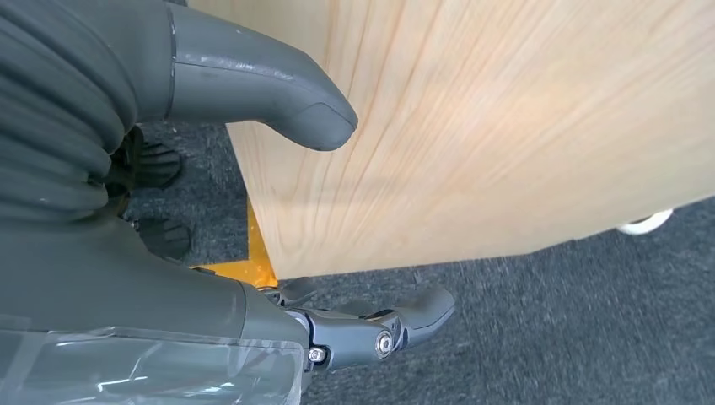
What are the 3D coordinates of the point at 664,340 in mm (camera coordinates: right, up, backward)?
(520, -224, -606)

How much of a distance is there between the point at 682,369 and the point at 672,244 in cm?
21.5

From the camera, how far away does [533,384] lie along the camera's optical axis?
55.2 centimetres

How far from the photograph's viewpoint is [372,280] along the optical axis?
560mm

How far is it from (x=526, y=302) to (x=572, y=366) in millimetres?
119

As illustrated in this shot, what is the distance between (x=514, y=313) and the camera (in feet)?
1.905

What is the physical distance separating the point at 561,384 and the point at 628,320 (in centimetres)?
17.1

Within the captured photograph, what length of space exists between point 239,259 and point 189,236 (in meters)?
0.078

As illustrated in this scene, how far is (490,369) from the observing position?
54.9 cm

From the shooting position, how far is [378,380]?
20.53 inches

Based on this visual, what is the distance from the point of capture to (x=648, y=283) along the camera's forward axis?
2.076ft

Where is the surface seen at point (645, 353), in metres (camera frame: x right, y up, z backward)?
(0.478, -0.242, -0.594)

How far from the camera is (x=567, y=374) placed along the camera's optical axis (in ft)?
1.850

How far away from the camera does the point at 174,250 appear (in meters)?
0.508

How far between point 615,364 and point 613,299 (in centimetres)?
10.3

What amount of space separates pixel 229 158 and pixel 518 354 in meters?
0.549

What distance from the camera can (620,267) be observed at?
633 mm

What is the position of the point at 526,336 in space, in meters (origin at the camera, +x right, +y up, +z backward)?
(0.270, -0.204, -0.573)
